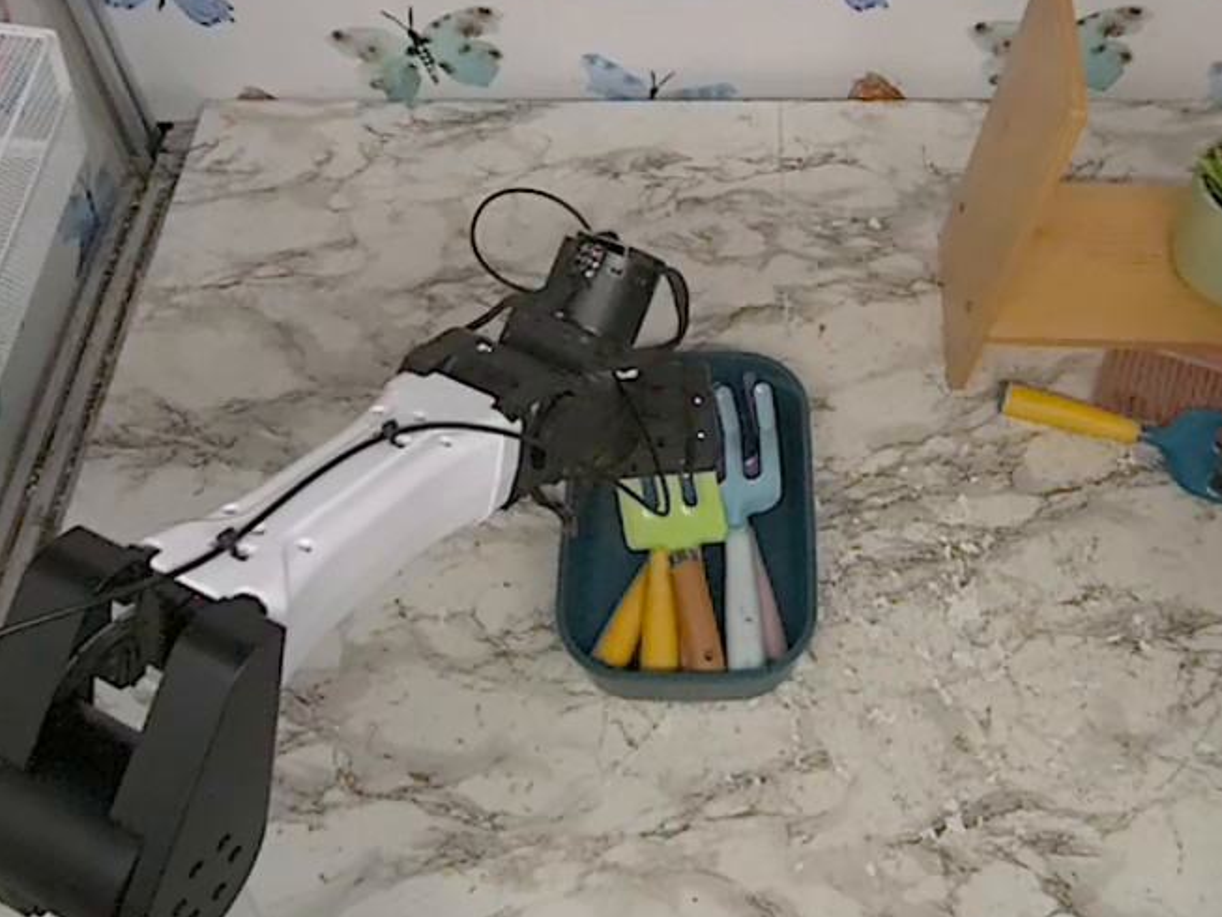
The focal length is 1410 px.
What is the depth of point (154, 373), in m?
1.077
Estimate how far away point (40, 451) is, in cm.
108.7
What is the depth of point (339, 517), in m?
0.541
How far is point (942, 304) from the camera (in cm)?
111.4
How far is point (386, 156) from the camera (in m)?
1.212
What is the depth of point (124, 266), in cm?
118.6
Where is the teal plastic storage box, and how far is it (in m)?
(596, 560), 0.958 m
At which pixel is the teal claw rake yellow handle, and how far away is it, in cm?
(659, 582), 92.1 cm
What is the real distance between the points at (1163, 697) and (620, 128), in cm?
64.0
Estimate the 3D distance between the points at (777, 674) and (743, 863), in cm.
11.2
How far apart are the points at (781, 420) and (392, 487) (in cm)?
46.8
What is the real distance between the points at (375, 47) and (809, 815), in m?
0.726
